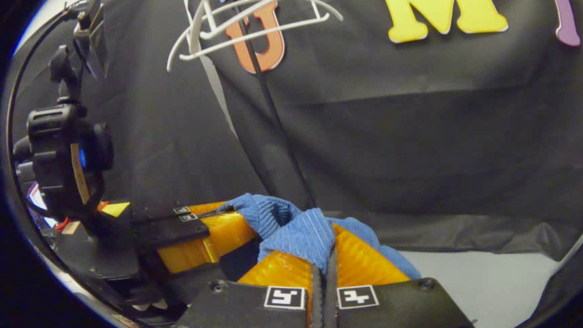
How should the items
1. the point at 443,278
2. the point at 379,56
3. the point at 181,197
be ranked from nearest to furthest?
the point at 379,56, the point at 443,278, the point at 181,197

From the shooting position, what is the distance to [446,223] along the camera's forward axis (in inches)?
32.34

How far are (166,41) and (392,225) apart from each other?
4.742 feet

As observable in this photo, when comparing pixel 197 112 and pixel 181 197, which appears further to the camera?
pixel 181 197

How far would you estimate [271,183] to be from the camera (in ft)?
3.858

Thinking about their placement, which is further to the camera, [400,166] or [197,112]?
[197,112]

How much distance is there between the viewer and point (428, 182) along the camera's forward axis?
0.705m

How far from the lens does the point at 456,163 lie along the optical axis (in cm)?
59.4

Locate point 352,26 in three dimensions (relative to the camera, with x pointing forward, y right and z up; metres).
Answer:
(0.508, 0.172, 0.468)

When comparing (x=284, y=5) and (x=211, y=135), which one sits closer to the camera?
(x=284, y=5)

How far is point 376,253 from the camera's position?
0.340 feet

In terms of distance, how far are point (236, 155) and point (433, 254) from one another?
119.0cm

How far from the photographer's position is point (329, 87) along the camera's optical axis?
0.690 metres

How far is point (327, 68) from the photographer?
0.651 metres

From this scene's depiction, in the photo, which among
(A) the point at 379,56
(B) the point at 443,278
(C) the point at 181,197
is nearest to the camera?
(A) the point at 379,56

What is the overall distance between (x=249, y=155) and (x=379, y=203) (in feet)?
2.329

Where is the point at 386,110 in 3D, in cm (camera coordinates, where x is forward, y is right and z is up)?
(61.9, 29.8, 19.0)

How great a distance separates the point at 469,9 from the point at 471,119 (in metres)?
0.374

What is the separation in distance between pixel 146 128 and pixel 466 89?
1.295 metres

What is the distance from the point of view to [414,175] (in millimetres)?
715

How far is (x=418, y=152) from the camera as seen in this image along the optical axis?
649 mm

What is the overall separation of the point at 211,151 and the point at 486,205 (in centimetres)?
129.1

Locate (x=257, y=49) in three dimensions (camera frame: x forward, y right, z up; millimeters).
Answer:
(769, -155, 525)
